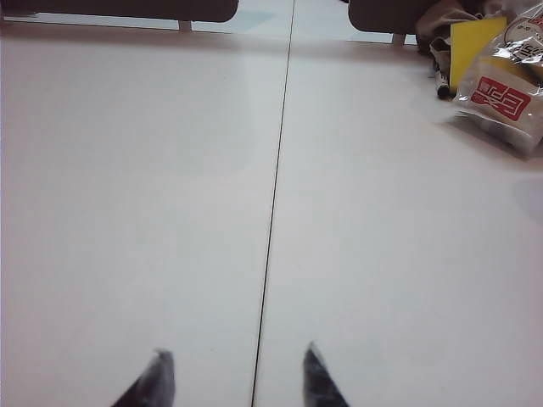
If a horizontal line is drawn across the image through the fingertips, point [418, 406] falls below it.
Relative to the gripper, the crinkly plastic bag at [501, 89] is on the right.
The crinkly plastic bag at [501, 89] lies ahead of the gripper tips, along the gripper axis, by 37 cm.
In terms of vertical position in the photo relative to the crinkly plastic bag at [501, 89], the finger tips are further down.
